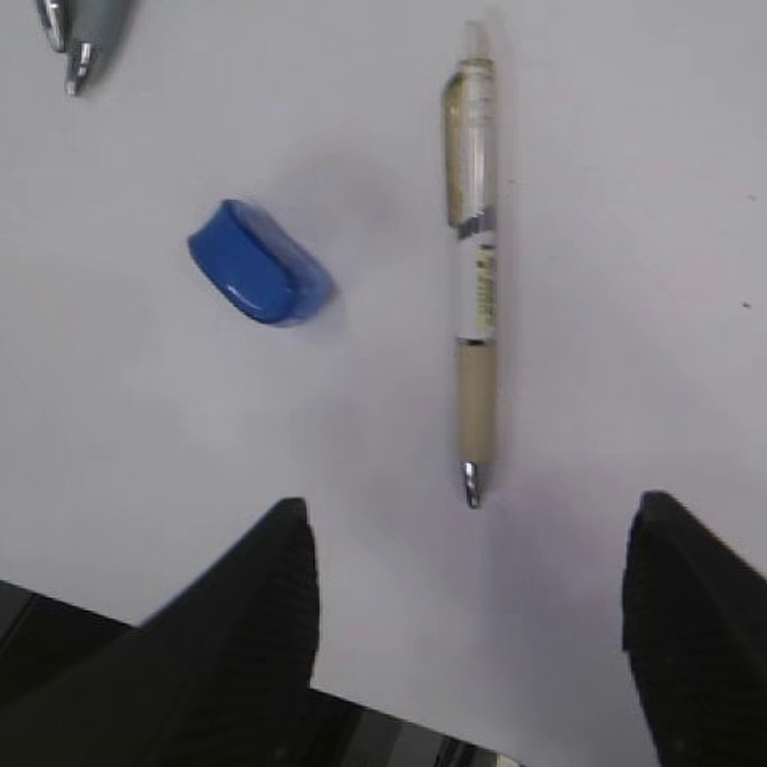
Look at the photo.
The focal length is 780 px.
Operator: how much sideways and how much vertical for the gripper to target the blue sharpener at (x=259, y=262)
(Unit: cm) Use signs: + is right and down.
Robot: [-5.5, -0.7]
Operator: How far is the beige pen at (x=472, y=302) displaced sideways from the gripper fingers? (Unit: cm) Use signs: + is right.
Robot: +0.4
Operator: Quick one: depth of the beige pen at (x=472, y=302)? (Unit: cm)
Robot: 24.2
